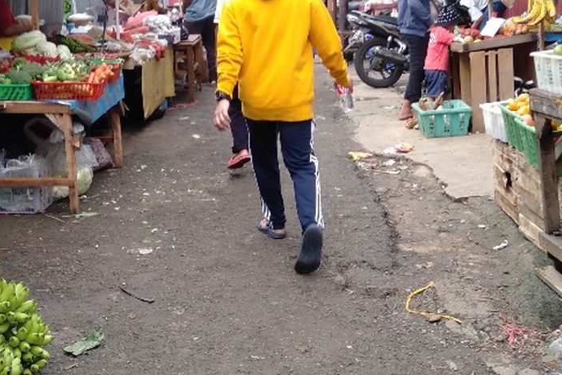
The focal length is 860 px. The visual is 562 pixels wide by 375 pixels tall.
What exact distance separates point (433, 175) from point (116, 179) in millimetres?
2991

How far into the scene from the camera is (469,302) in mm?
4978

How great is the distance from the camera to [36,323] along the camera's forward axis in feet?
13.4

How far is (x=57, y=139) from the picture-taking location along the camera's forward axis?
720cm

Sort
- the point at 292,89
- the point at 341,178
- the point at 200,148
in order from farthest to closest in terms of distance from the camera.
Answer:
the point at 200,148
the point at 341,178
the point at 292,89

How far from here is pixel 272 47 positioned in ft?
17.9

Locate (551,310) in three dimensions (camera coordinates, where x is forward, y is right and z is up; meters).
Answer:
(4.85, 1.52, -0.69)

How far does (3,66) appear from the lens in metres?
7.31

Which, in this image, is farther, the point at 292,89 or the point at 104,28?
the point at 104,28

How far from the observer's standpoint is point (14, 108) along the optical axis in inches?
267

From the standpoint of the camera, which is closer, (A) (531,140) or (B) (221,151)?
(A) (531,140)

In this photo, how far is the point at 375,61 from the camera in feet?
45.7

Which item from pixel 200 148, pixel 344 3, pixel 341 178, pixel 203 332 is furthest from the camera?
pixel 344 3

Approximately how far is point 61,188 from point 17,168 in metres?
0.45

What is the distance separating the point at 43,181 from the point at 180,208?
1.13 m

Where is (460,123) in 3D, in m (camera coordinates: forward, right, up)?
(9.49, 1.97, 0.70)

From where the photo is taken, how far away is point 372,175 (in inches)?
322

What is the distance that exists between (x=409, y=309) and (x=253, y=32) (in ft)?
6.50

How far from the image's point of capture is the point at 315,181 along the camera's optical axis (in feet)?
18.4

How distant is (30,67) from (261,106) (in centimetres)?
254

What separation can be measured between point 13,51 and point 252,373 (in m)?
5.28

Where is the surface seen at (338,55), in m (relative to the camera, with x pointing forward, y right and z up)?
(5.61, 0.37, 0.86)

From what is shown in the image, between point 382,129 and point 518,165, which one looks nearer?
point 518,165
